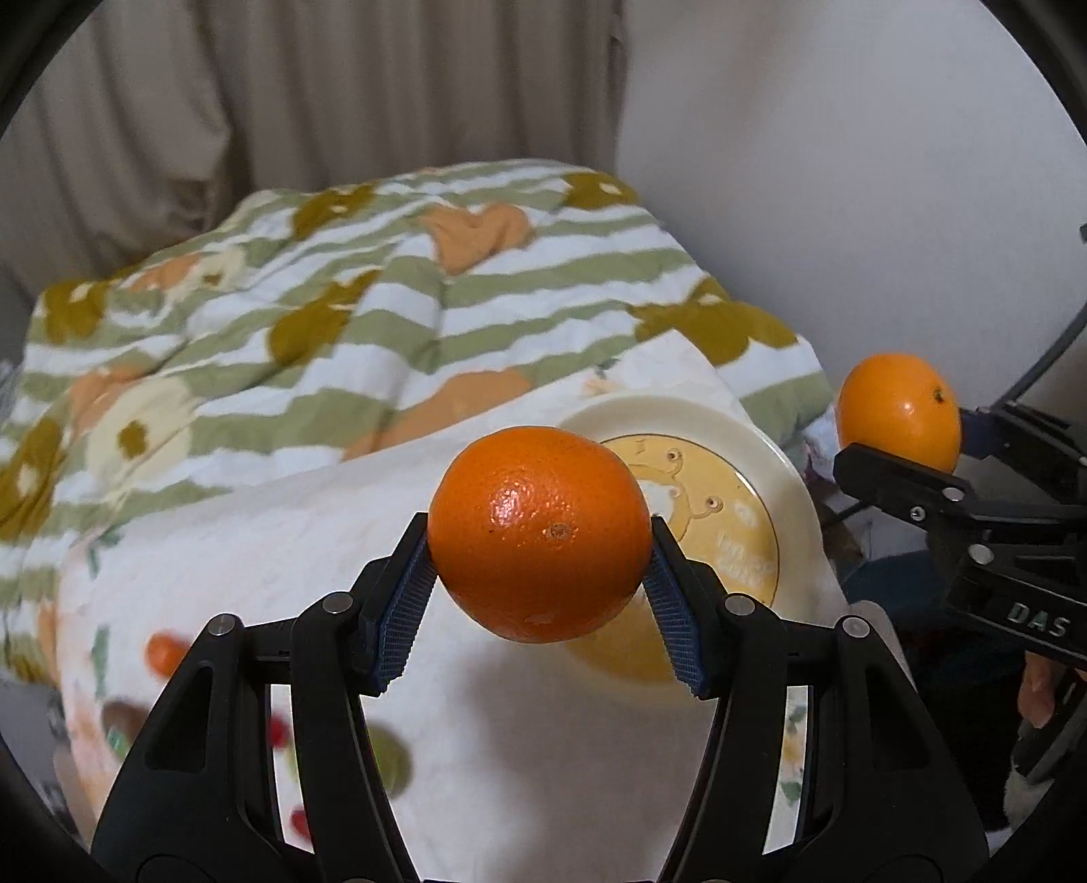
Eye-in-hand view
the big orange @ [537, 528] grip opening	5.3 cm
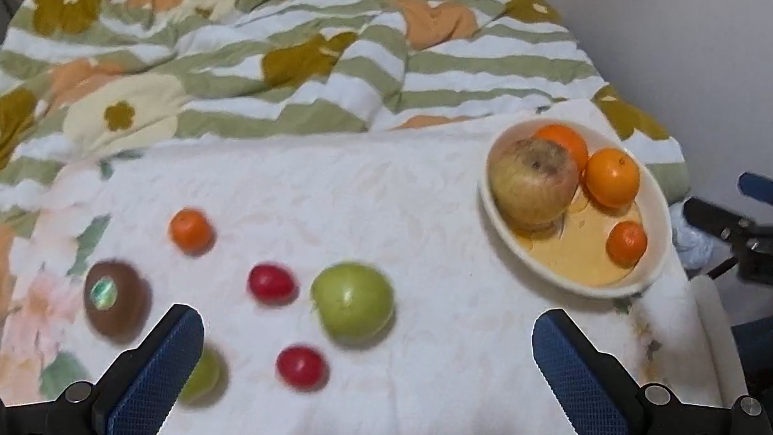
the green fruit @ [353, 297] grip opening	5.0 cm
